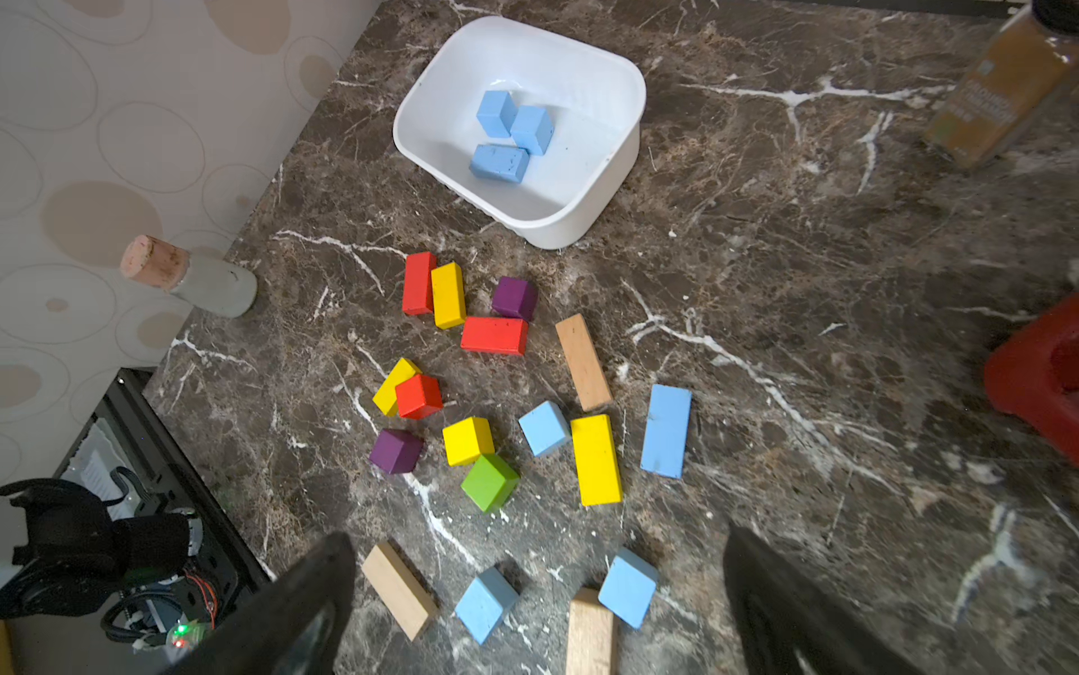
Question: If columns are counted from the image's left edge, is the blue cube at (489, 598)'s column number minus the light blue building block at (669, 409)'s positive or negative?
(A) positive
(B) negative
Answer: B

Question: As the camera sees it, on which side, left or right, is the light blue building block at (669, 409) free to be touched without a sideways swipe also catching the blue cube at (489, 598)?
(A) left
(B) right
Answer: B

